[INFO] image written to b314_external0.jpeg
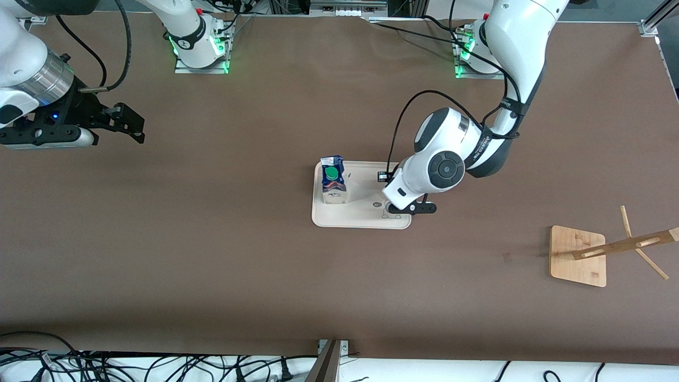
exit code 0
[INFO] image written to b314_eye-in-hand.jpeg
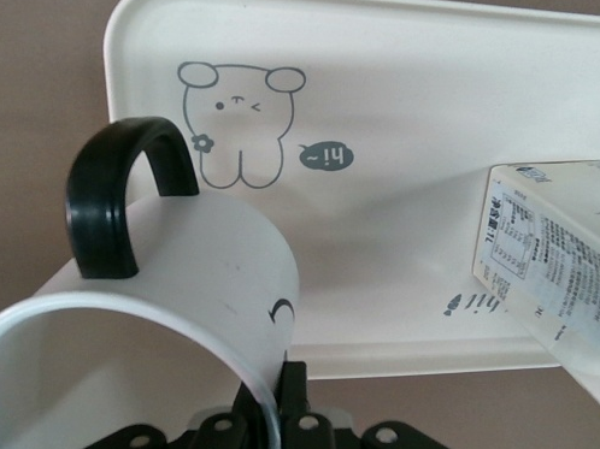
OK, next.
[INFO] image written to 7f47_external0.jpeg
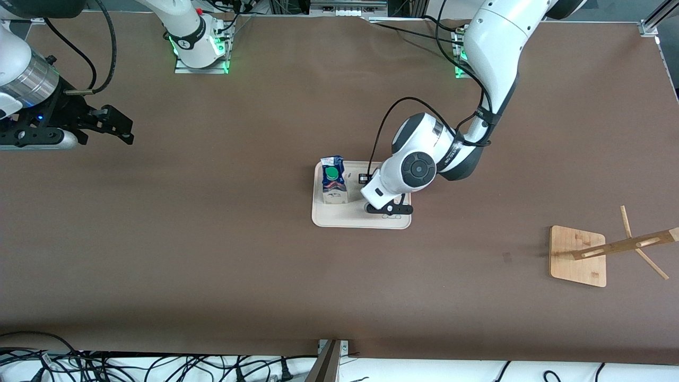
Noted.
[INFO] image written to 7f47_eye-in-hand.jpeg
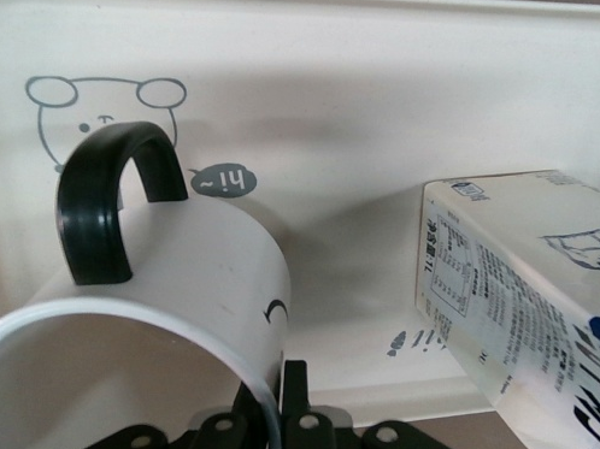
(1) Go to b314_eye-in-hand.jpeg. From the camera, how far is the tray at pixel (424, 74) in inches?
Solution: 9.0 inches
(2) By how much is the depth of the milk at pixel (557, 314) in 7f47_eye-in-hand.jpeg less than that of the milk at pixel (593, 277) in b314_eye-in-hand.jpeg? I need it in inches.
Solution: 2.1 inches
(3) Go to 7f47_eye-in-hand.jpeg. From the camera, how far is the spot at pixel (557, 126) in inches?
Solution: 8.7 inches
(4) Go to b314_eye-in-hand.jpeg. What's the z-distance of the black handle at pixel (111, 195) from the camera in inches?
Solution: 4.5 inches
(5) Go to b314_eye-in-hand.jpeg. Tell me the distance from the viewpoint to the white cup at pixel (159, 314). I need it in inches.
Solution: 4.6 inches
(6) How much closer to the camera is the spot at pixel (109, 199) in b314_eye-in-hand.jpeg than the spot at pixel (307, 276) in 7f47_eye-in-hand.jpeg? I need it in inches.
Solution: 4.7 inches
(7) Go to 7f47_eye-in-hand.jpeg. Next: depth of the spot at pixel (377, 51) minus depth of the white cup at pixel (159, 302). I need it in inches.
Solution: 2.8 inches
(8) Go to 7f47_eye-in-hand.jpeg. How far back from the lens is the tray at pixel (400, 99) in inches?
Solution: 8.0 inches
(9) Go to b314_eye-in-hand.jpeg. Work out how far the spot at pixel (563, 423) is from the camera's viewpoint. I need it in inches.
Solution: 14.2 inches
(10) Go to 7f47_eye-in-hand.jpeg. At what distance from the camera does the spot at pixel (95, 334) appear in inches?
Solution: 7.4 inches
